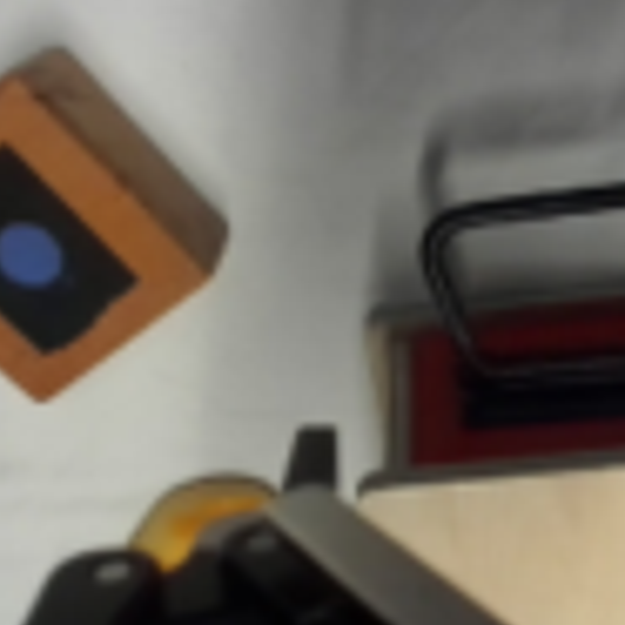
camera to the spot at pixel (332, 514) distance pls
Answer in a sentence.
The z-distance from the camera to the spot at pixel (332, 514) is 0.103 meters.

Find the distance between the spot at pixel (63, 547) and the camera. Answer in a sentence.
The distance between the lens and the spot at pixel (63, 547) is 0.402 meters.

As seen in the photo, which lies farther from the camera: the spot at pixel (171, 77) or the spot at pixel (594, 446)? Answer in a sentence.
Comparing the spot at pixel (171, 77) with the spot at pixel (594, 446), the object at greater depth is the spot at pixel (171, 77).

